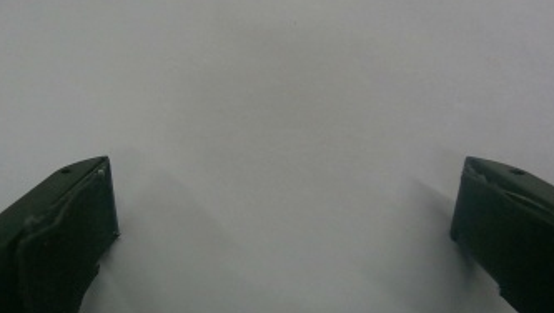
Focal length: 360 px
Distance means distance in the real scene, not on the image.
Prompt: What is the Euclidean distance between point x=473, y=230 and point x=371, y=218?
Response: Measured in 3D, the distance from point x=473, y=230 to point x=371, y=218 is 2.7 cm.

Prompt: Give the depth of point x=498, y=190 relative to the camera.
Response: From where the picture was taken, point x=498, y=190 is about 7.5 cm away.

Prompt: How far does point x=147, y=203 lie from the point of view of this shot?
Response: The distance from the camera to point x=147, y=203 is 10.1 cm.

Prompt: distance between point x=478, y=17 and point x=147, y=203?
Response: Point x=478, y=17 and point x=147, y=203 are 13.6 cm apart.

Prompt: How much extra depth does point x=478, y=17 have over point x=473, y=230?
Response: Depth-wise, point x=478, y=17 exceeds point x=473, y=230 by 5.7 cm.

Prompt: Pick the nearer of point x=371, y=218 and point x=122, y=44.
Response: In the depth comparison of point x=371, y=218 and point x=122, y=44, the closer one is point x=371, y=218.

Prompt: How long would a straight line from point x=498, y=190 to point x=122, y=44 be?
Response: The distance from point x=498, y=190 to point x=122, y=44 is 12.1 cm.

